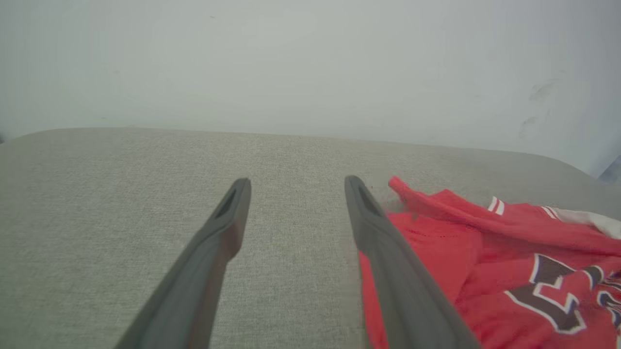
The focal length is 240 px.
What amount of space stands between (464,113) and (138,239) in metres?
0.74

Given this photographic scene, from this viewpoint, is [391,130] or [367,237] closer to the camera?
[367,237]

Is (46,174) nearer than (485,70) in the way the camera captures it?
Yes

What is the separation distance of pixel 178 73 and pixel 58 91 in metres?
0.28

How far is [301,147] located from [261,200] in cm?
14.8

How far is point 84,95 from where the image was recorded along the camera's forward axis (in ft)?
1.64

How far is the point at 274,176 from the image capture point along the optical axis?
0.991ft

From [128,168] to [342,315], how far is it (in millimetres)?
293

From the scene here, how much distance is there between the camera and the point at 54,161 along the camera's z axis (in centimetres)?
28.6

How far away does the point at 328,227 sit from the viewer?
24.1 cm

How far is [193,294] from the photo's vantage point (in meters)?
0.06

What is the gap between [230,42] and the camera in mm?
474

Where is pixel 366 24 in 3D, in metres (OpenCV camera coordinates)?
(0.118, -0.295, 0.482)

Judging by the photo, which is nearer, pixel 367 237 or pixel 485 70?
pixel 367 237

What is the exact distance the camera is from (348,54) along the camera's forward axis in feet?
1.67

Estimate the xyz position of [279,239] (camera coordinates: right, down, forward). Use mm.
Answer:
(-27, 68, 221)

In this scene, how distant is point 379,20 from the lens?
0.48 metres

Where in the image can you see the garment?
[485,252]
